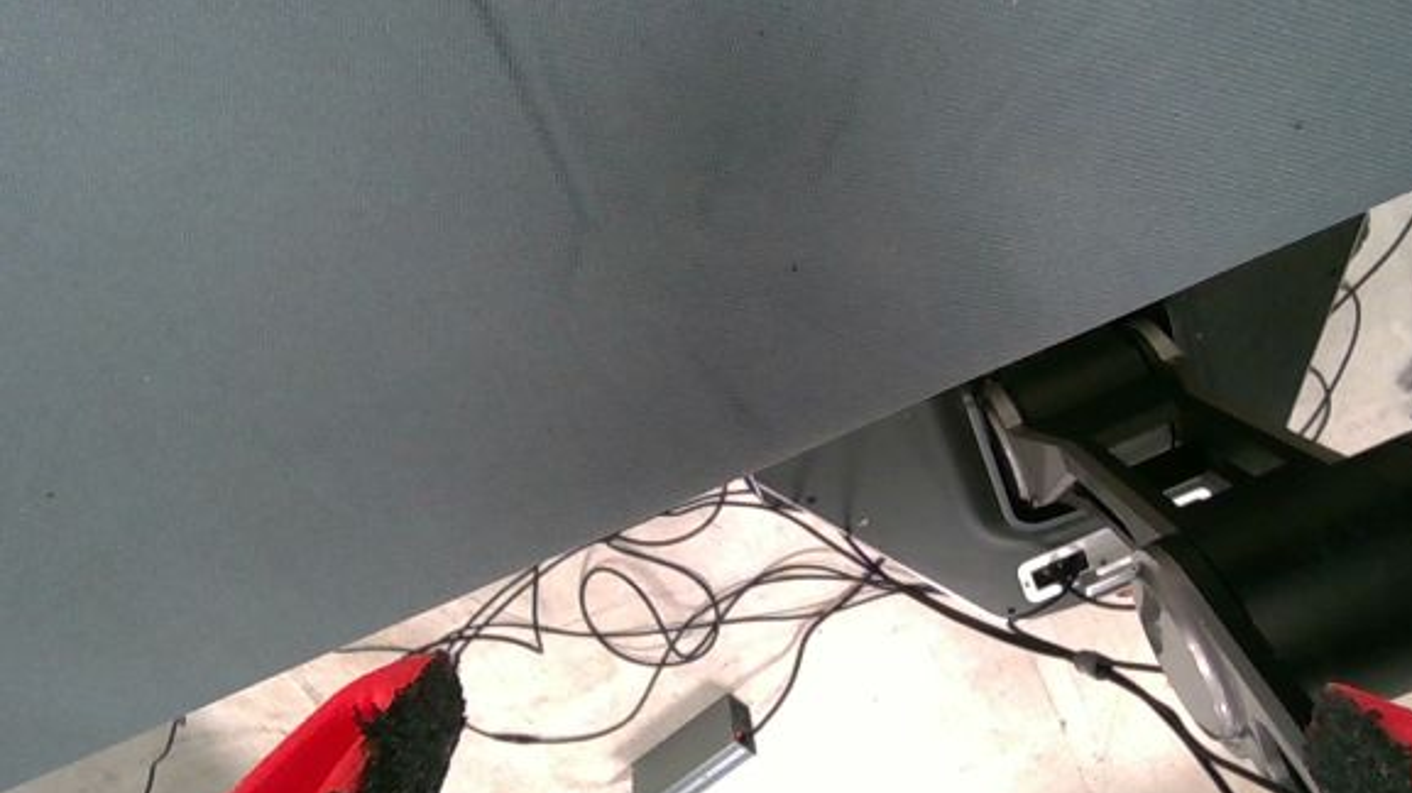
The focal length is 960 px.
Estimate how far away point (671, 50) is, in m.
0.170
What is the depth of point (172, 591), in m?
0.208
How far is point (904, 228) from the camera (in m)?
0.194
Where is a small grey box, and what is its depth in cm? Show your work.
Location: (715, 737)
Endpoints: (673, 735), (709, 784)
Apparent span = sqrt((709 - 673)^2 + (784 - 735)^2) = 61 px
True span ≈ 9.5 cm
Depth = focal length * true span / apparent span = 960 * 9.5 / 61 = 149.5 cm
